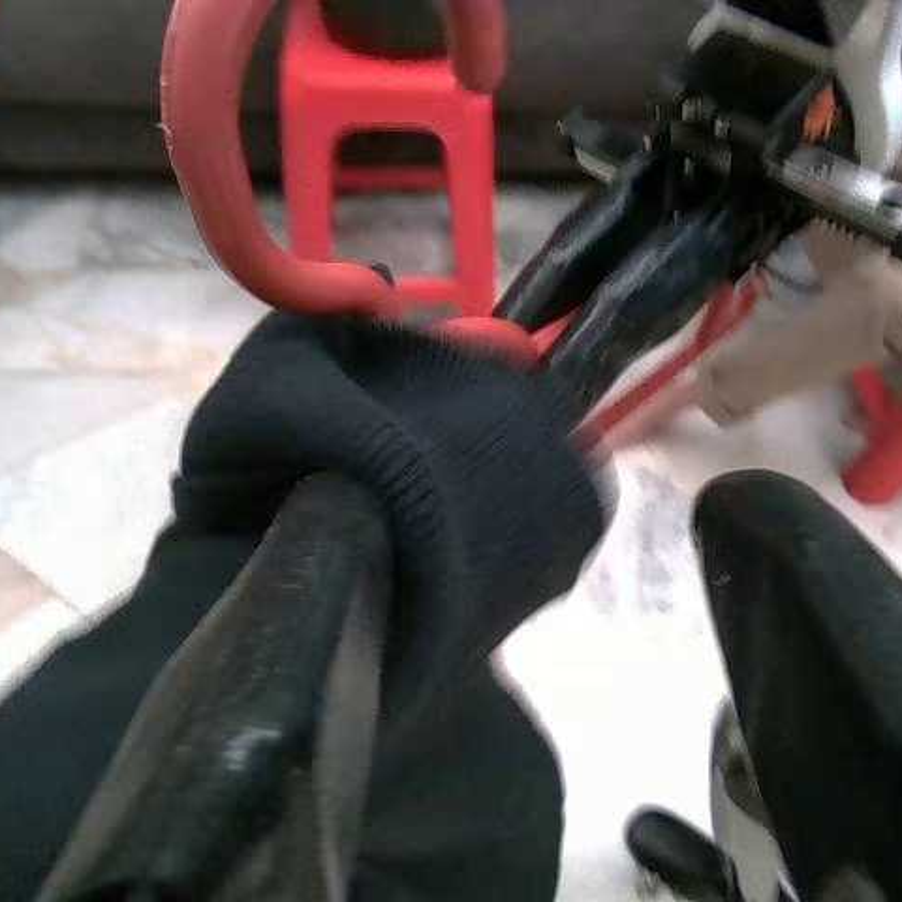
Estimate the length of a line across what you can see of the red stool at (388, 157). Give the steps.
Real size ≈ 27.1 cm
Opposite edges: (284, 157), (493, 157)
Size in pixels = 493 - 284 = 209 px
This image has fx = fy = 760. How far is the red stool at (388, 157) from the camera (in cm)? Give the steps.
Distance = focal length * real size / size in pixels = 760 * 27.1 / 209 = 98.5 cm
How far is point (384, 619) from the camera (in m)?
0.08
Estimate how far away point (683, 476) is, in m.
1.09
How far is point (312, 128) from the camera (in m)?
0.95
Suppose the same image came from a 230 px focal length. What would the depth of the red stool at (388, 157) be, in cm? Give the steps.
Distance = focal length * real size / size in pixels = 230 * 27.1 / 209 = 29.8 cm
